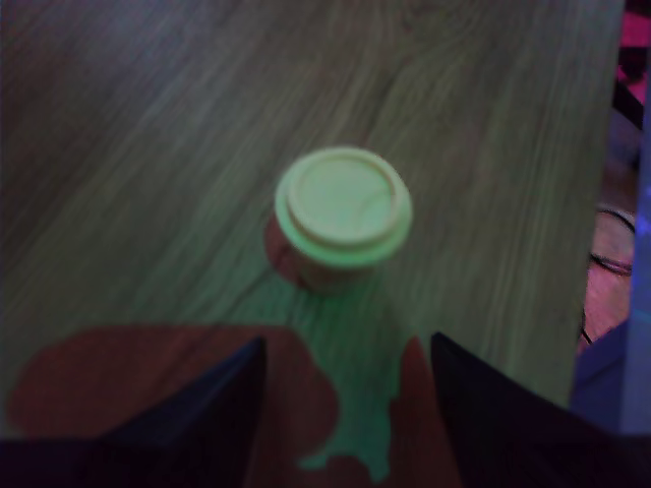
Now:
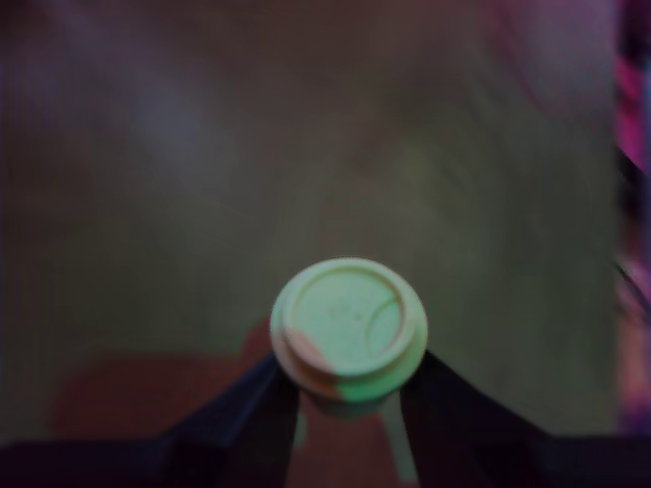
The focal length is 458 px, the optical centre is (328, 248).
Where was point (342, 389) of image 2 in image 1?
moved
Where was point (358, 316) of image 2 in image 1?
moved
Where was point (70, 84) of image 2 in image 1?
out of view
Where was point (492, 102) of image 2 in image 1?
out of view
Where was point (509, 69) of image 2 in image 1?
out of view
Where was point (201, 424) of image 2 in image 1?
on the gripper
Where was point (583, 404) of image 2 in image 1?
[534, 217]
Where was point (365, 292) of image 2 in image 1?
moved
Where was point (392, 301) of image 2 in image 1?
moved
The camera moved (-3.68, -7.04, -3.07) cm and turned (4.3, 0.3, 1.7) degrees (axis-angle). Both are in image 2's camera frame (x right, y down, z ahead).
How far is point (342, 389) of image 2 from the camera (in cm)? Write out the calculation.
Match in image 1: it moved, so can't triangulate
Depth by eye ≈ 8.6 cm
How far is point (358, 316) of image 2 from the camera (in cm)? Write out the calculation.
Match in image 1: it moved, so can't triangulate
Depth by eye ≈ 9.1 cm
